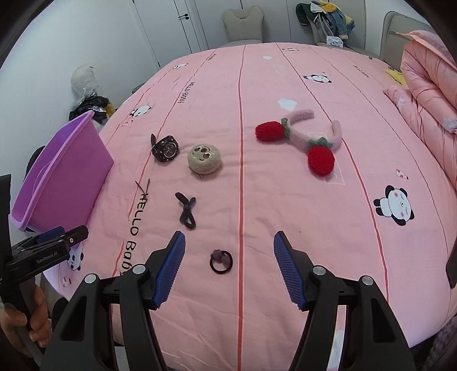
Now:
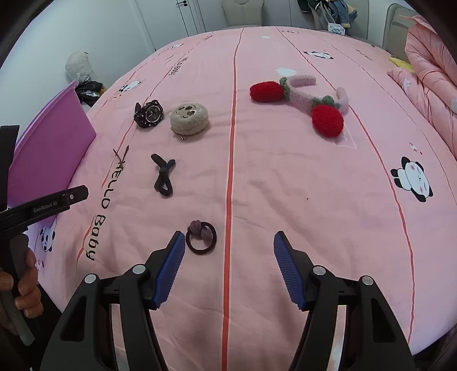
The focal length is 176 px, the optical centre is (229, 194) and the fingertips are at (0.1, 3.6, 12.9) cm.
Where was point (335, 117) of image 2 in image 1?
[327, 159]
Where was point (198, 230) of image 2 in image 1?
[219, 256]
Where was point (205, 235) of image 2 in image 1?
[224, 260]
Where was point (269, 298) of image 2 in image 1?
[274, 304]
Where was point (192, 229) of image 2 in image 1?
[214, 255]
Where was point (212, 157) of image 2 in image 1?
[226, 196]
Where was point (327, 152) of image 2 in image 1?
[319, 190]
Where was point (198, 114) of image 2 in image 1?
[212, 157]
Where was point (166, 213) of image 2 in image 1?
[193, 243]
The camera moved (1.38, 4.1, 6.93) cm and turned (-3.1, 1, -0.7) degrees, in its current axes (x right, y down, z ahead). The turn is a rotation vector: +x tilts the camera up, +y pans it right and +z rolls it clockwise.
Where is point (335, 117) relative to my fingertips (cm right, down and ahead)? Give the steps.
Same point in image 1: (327, 159)
Lens distortion: too large to triangulate
Depth by eye ≈ 21.9 cm
Right of the camera ≈ 16.5 cm
Down from the camera ≈ -12.0 cm
Offset = (right, down, depth) − fingertips = (16.5, -12.0, 21.9) − (0.1, 3.6, 12.9) = (16.4, -15.6, 9.0) cm
If I closed now, would that point be between the fingertips? no
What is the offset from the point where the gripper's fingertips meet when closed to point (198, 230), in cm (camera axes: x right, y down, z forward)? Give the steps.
Same point in image 1: (219, 256)
Lens distortion: small
Without the rotation = (219, 256) rotated by (3.1, -1, 0.7) degrees = (215, 245)
Shift in x = 215 − 198 = 17 px
Pixels from centre = 215 − 229 = -14 px
Depth = (focal length × move right − pixels from centre × move ahead) ÷ shift = (176 × 1.38 − (-14) × 6.93) ÷ 17 = (242.88 − (-97.02)) ÷ 17 = 339.9 ÷ 17 = 20.0 cm
Right of the camera = (x − centre x) × depth ÷ focal length = (198 − 229) × 20.0 ÷ 176 = -3.5 cm
Down from the camera = (y − centre y) × depth ÷ focal length = (230 − 194) × 20.0 ÷ 176 = 4.1 cm
Offset = (right, down, depth) − fingertips = (-3.5, 4.1, 20.0) − (0.1, 3.6, 12.9) = (-3.6, 0.5, 7.1) cm
If I closed now, would that point be between the fingertips? no
